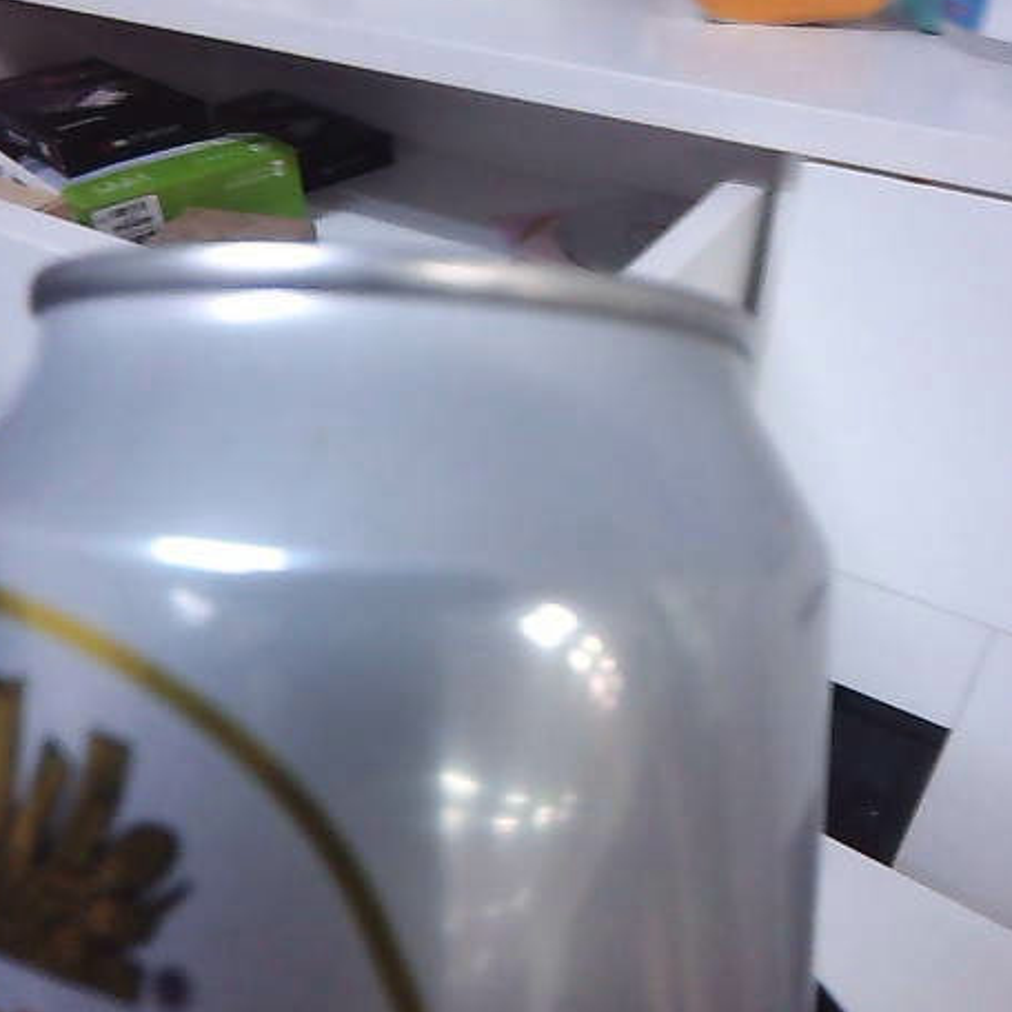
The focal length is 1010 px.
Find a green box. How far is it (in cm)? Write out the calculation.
Position in the image: (245, 174)
Edges: (69, 205), (297, 172)
Span in the image = sqrt((297 - 69)^2 + (205 - 172)^2) = 230 px
Physical span ≈ 12.3 cm
Depth = focal length * physical span / span in the image = 1010 * 12.3 / 230 = 54.0 cm
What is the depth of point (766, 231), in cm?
41.8
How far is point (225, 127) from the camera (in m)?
0.605
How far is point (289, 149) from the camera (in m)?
0.572
